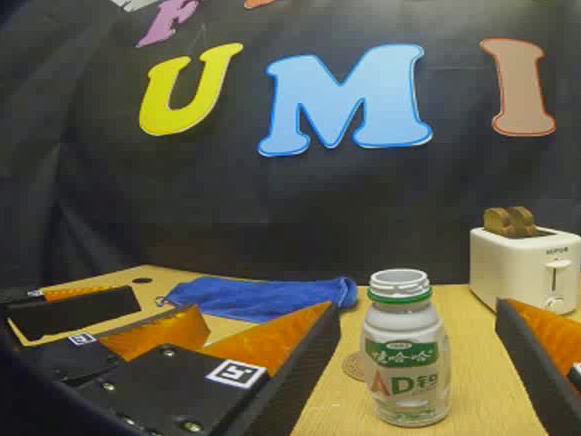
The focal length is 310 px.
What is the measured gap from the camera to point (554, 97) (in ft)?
1.31

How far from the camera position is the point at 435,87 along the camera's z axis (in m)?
0.50

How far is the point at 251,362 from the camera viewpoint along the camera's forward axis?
3.75 inches

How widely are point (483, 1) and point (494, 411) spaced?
903 millimetres

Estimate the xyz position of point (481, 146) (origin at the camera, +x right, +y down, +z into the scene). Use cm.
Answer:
(35.9, -16.0, 48.4)

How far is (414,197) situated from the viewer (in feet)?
1.80

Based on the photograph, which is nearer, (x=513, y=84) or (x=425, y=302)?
(x=425, y=302)

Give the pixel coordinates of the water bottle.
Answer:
(404, 348)

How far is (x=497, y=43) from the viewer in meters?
0.44

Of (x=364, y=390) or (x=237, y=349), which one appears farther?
(x=364, y=390)

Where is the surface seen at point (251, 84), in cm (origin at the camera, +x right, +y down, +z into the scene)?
(-12.3, -35.9, 67.1)

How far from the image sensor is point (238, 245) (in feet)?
2.35

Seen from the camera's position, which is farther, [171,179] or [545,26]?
[171,179]

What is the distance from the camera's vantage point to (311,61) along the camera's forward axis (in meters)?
0.60

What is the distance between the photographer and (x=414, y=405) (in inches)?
6.78

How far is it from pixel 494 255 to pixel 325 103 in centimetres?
46.6

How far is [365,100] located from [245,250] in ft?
1.51

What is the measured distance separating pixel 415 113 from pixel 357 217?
26.4cm
